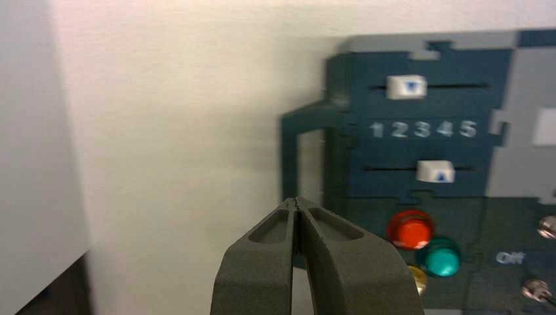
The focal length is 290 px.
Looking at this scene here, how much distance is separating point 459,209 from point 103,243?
1.221 ft

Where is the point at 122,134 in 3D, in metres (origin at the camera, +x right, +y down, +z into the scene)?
(-0.163, -0.025, 0.299)

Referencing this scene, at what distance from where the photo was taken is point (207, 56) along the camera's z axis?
0.272 m

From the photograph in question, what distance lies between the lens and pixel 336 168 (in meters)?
0.205

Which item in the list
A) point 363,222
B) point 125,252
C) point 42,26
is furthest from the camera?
point 125,252

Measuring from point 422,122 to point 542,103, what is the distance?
76 millimetres

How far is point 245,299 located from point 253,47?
24.3 centimetres

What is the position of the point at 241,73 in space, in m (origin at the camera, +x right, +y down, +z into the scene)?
(-0.034, -0.082, 0.275)

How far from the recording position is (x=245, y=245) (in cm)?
8.7

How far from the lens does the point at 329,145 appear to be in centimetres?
20.5

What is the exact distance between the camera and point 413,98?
18.7cm

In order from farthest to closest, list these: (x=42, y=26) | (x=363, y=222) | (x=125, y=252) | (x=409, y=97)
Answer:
(x=125, y=252) > (x=42, y=26) > (x=363, y=222) > (x=409, y=97)

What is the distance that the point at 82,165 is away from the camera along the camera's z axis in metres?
0.311

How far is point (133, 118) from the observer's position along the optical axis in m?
0.293

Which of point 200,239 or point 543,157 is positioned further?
point 200,239

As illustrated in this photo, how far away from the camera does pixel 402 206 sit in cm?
20.9

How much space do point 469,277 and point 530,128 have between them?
0.398 feet

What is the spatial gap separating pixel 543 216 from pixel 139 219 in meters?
0.374

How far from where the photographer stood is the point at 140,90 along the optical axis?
28.5 centimetres

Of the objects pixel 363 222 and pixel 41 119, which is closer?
pixel 363 222

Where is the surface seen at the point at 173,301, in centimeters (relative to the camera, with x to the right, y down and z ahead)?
(-13.1, 18.1, 35.7)

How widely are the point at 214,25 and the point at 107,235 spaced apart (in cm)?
26.9

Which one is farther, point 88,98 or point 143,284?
point 143,284
